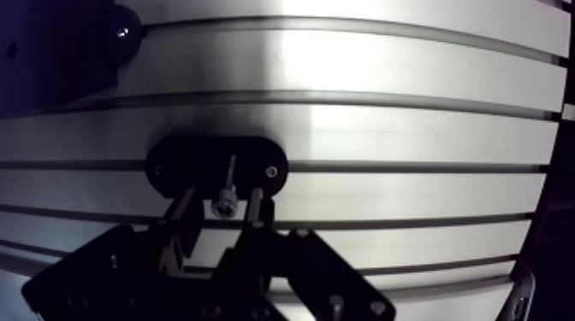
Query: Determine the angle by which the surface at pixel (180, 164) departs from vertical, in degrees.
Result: 75
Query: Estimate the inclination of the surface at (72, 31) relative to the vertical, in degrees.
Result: 2
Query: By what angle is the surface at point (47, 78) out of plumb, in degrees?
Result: 86
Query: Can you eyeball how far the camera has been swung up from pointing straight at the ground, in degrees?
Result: 21
